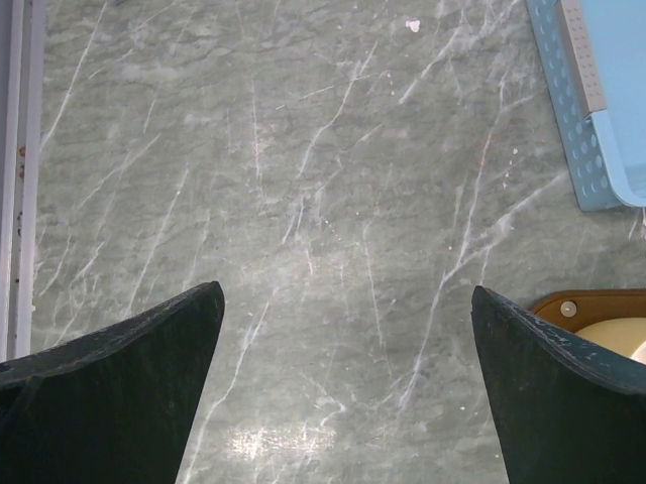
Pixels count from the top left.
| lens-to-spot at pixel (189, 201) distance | 37.4 centimeters |
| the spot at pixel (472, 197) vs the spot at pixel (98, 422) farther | the spot at pixel (472, 197) |
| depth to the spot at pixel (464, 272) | 33.8 centimeters |
